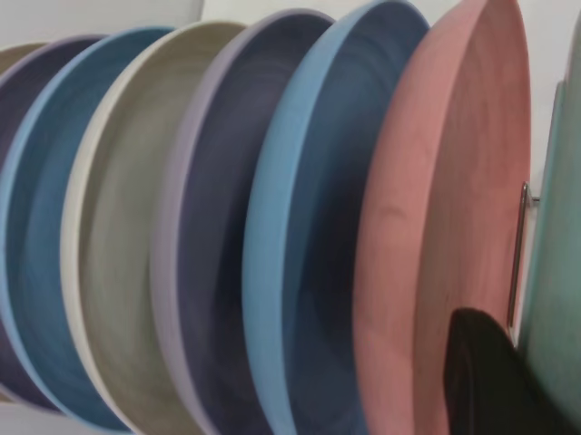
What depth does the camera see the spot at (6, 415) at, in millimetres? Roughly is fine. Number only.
448

